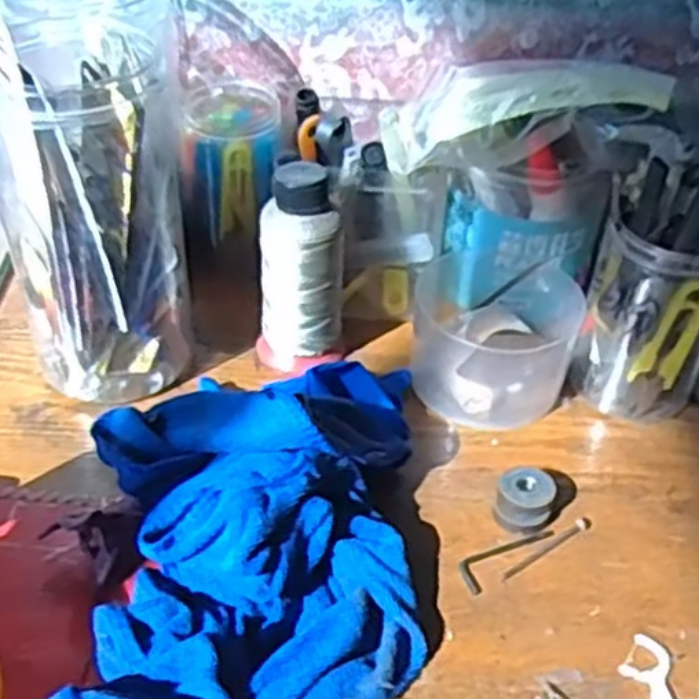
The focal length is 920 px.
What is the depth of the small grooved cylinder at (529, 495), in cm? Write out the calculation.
Endpoints: (525, 467), (525, 531)
True size ≈ 3.4 cm
Size in pixels = 531 - 467 = 64 px
Distance from the camera = focal length * true size / size in pixels = 920 * 3.4 / 64 = 48.9 cm
